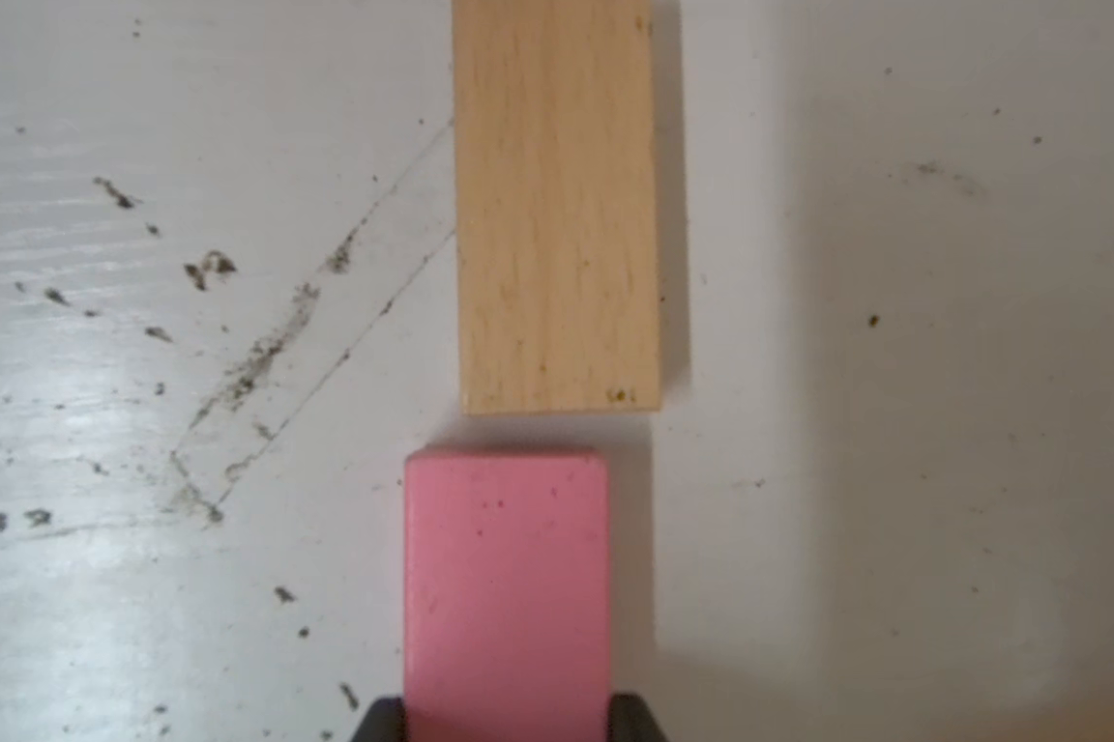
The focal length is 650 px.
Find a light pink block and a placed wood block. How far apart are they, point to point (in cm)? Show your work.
Light pink block: at (504, 604), depth ~ 8.8 cm
Placed wood block: at (558, 194), depth ~ 9.3 cm
Offset in the image plane ~ 5.3 cm
Depth offset = 9.3 - 8.8 = 0.5 cm
Straight-line distance = sqrt(offset in the image plane**2 + depth offset**2) = sqrt(5.3**2 + 0.5**2) = 5.3 cm
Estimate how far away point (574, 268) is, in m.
0.092
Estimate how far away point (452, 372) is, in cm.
10.7
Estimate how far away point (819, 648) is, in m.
0.111
